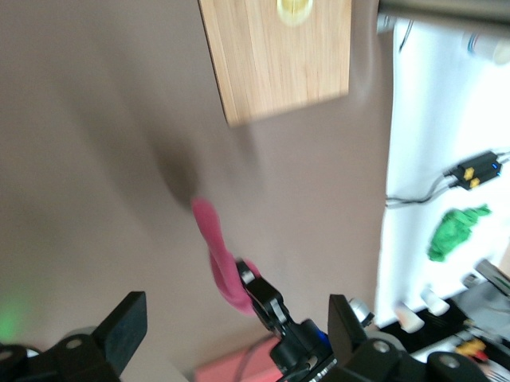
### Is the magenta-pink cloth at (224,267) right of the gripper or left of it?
Left.

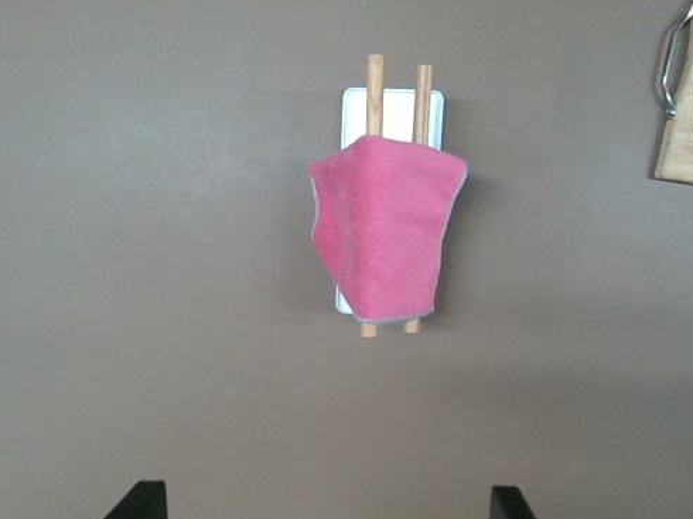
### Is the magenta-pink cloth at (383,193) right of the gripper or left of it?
Right.

